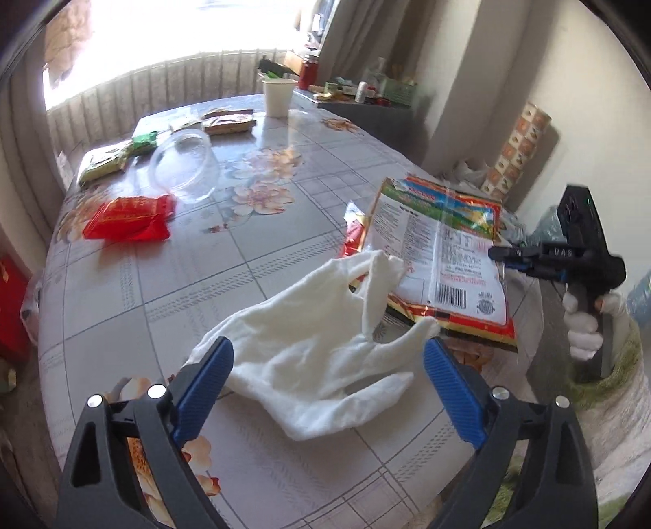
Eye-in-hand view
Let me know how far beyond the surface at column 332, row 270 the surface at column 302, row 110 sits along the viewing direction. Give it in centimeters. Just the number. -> 32.8
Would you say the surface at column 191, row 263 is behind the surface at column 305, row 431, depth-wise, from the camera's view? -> yes
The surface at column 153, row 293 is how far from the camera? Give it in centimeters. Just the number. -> 17.7
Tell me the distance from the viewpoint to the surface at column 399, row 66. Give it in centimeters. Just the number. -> 101.8
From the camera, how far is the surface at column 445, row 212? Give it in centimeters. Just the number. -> 28.6
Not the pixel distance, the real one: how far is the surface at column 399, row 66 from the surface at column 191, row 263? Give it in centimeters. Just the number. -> 153.1
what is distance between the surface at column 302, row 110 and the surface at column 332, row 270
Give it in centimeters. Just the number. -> 51.4
